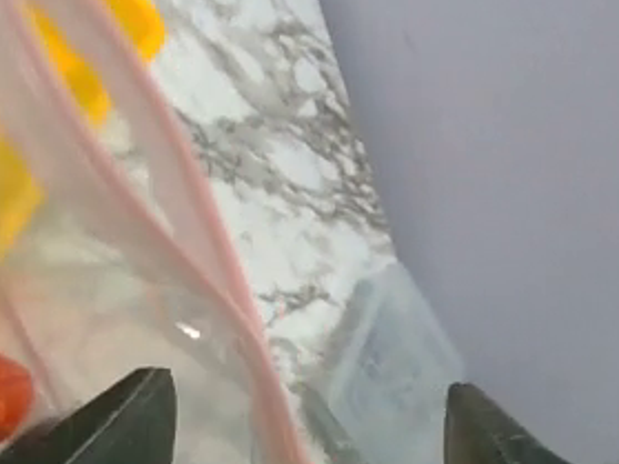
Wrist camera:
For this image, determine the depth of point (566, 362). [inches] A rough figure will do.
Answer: 33 inches
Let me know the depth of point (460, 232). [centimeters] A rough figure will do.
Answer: 90 centimeters
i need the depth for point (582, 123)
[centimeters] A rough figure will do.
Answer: 84 centimeters
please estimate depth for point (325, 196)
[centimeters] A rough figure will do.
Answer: 83 centimeters
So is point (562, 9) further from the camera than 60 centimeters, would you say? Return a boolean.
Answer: true
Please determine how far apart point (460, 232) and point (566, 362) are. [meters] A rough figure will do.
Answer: 0.17 meters
